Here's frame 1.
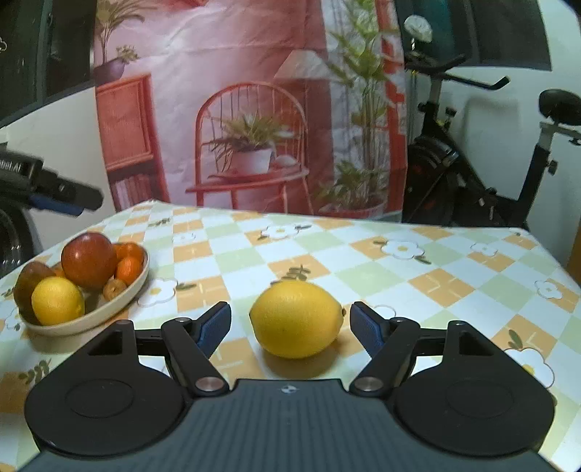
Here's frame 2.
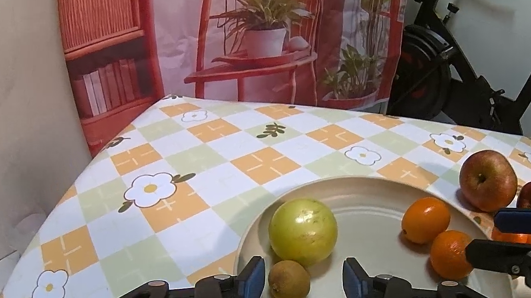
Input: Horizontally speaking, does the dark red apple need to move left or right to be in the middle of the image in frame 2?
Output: left
